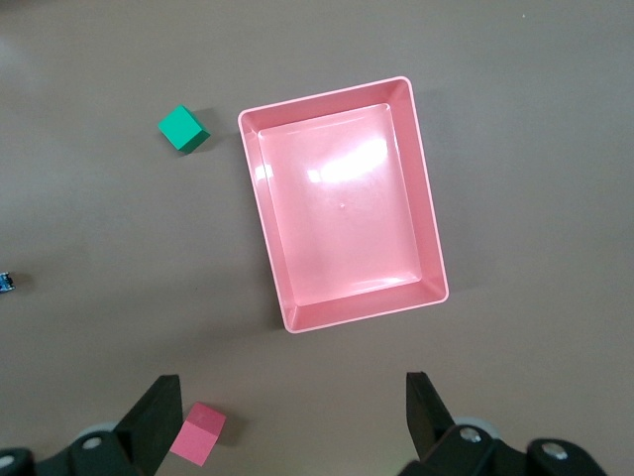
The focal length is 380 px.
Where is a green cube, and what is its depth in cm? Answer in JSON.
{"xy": [181, 128], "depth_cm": 57.0}
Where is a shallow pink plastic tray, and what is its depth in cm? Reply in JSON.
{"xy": [335, 158], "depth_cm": 62.0}
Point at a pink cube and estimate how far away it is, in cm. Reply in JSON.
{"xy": [199, 433], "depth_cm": 60.5}
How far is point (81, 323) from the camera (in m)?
0.651
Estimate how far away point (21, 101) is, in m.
0.611
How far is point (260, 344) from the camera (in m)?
0.657
